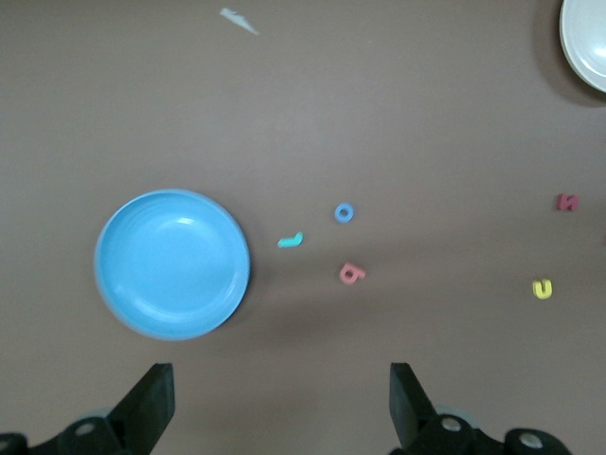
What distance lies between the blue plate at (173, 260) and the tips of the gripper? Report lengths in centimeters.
The gap is 37.2 cm.
